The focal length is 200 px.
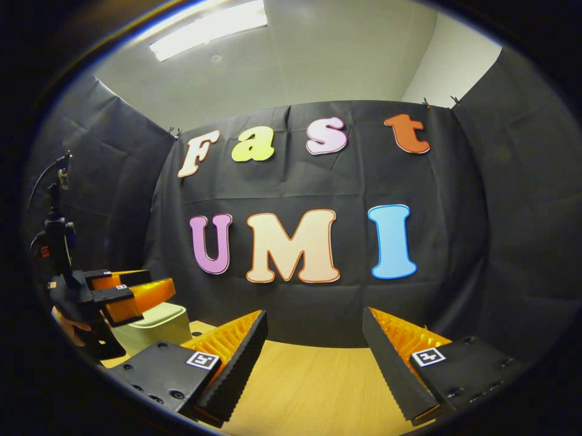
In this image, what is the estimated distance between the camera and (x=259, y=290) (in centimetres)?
72.5

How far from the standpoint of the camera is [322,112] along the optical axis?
2.928 feet

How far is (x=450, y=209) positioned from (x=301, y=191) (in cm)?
62.2

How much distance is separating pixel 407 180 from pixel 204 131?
4.042ft

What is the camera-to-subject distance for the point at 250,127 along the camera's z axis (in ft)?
3.203

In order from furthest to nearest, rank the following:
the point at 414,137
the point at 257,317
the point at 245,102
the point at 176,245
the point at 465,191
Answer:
1. the point at 245,102
2. the point at 176,245
3. the point at 414,137
4. the point at 465,191
5. the point at 257,317

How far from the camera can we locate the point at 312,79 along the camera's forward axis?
1628 millimetres

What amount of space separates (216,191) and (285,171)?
35.8cm

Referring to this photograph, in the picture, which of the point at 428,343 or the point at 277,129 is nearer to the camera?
the point at 428,343

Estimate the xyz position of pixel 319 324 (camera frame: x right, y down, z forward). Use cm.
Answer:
(9.4, 45.7, 62.7)

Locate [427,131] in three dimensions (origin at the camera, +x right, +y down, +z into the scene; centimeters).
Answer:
(65.4, -50.0, 69.1)

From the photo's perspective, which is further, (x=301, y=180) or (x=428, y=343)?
(x=301, y=180)

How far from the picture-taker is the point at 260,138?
3.018ft

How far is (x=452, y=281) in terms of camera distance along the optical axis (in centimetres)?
50.3

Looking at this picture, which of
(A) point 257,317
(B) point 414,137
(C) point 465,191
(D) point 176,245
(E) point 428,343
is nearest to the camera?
(E) point 428,343

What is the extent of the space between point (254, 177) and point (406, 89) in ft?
7.225

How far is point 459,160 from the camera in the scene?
59.9 centimetres

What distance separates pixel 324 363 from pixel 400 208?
2.313 ft

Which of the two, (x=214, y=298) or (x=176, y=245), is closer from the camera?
(x=214, y=298)

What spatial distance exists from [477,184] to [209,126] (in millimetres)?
1578

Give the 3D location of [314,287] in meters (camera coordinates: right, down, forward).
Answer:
(0.082, 0.290, 0.662)

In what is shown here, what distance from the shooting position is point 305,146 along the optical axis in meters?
0.845

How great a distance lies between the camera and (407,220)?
2.026ft
